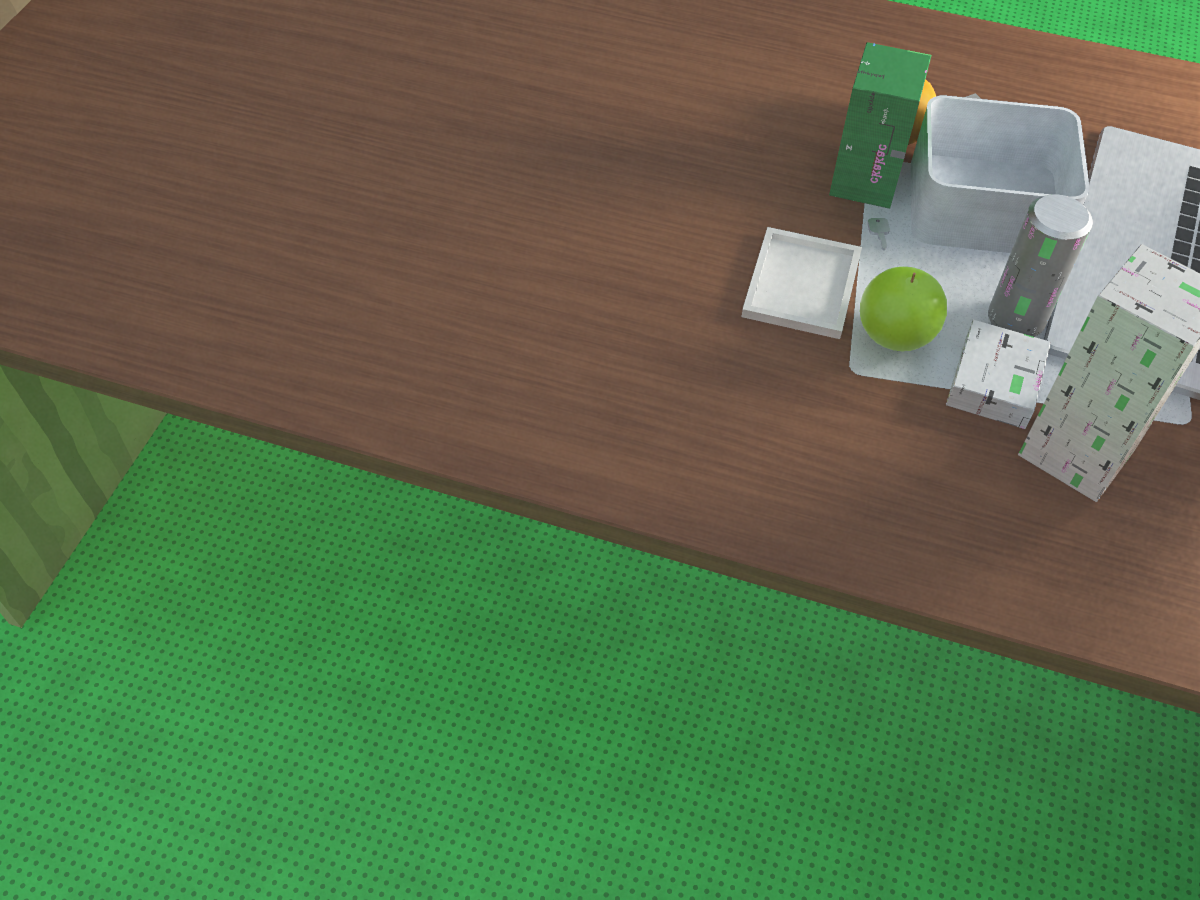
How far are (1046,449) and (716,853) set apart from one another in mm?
758

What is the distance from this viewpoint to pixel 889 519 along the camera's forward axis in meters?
1.01

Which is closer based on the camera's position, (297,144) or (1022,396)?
(1022,396)

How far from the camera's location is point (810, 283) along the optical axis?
1.16m

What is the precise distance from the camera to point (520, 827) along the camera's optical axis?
155.4cm

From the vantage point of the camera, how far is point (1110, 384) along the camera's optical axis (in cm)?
92.9

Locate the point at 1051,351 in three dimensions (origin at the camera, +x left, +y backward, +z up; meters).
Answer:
(-0.406, -1.106, 0.089)

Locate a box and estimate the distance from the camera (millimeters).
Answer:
(999,374), 1062 millimeters

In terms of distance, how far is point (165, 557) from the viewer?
1.77 m

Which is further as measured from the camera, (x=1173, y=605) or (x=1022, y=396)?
(x=1022, y=396)

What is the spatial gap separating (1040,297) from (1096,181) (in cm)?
23.5

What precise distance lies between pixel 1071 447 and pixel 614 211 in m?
0.49

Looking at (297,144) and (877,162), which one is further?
(297,144)

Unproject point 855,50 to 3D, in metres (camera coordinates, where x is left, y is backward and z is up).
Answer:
(-0.284, -1.365, 0.444)

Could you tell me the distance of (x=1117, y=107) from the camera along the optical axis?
1314 millimetres

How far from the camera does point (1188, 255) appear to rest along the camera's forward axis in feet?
3.84

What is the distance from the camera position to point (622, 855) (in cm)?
153.5

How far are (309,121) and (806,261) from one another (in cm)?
53.9
